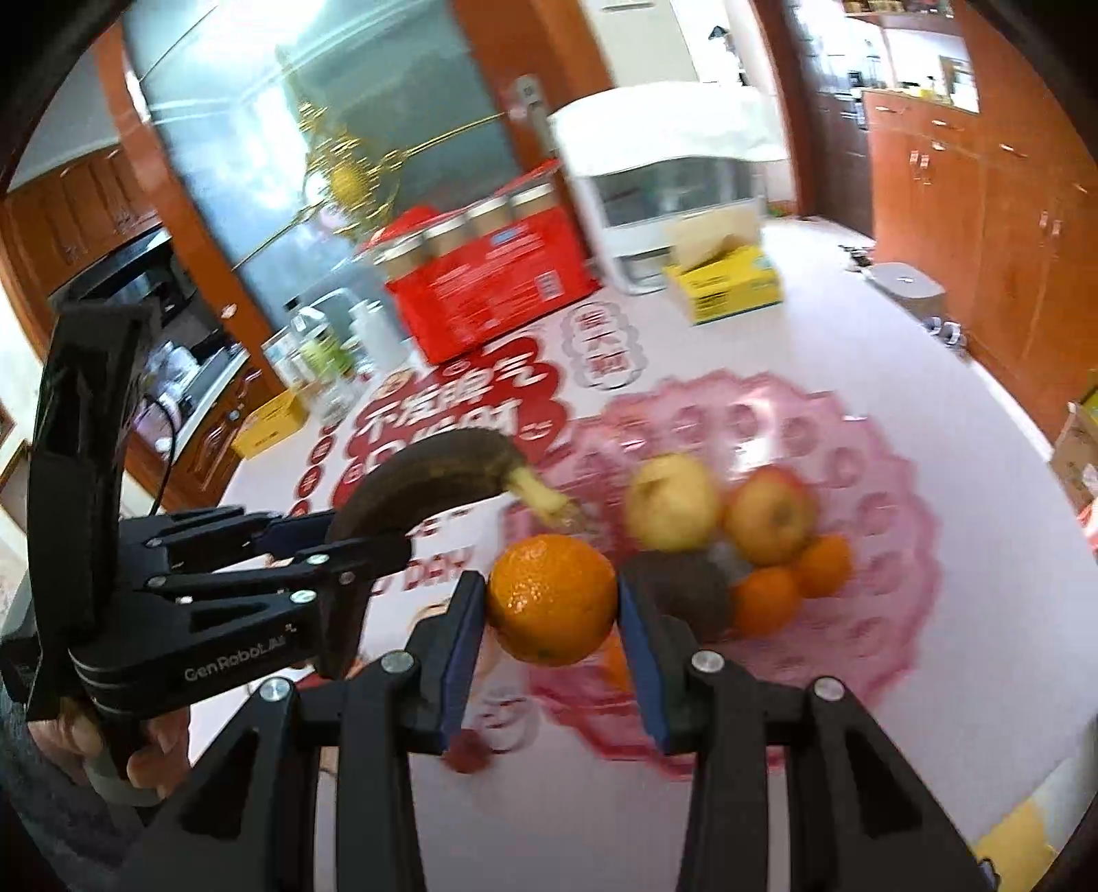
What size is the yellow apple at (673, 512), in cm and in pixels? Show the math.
Actual span ≈ 6.3 cm
Edge pixels: (673, 453), (673, 552)
Apparent span = 552 - 453 = 99 px
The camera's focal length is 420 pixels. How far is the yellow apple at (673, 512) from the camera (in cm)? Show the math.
Distance = focal length × actual span / apparent span = 420 × 6.3 / 99 = 26.7 cm
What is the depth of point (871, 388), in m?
0.321
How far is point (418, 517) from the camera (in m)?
0.165
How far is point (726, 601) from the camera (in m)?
0.214
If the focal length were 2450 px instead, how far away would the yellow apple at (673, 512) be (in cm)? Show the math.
Distance = focal length × actual span / apparent span = 2450 × 6.3 / 99 = 155.9 cm
